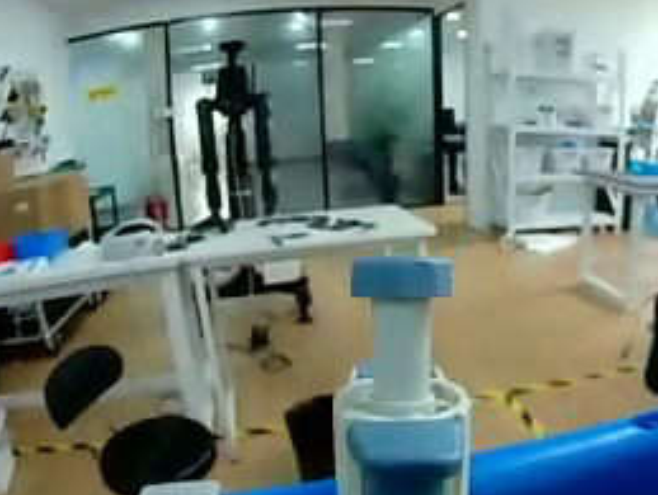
Operator: Work out whether the spot at (489,201) or the spot at (499,318) is the more distant one.
Robot: The spot at (489,201)
Operator: The spot at (199,105) closer than 700 cm to the lens? Answer yes or no.
Robot: Yes
Operator: Which of the spot at (207,67) and the spot at (24,163) is at the greater distance from the camera?
Robot: The spot at (207,67)
Operator: Camera-to-spot at (557,130) range? Roughly is fine.
Robot: 424 cm
Operator: Could you estimate how far the spot at (252,250) is from the camera? Roughly is fine.
Robot: 160 cm
